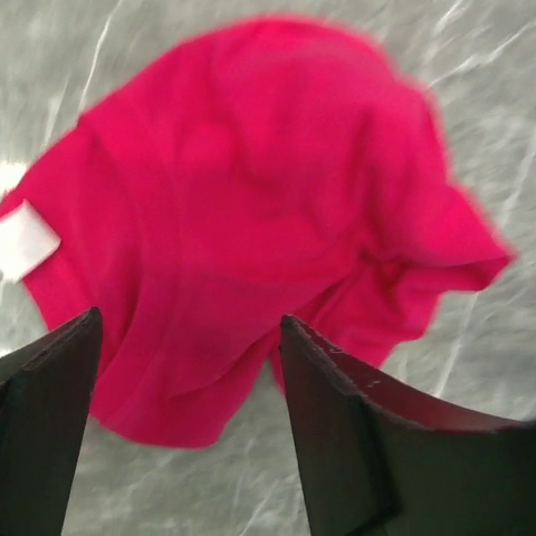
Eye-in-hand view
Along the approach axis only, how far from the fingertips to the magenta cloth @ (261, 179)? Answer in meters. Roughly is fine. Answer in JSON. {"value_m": 0.09}
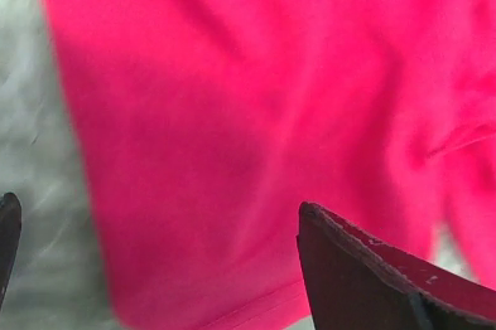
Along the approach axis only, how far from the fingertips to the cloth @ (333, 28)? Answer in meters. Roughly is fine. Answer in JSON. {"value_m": 0.07}
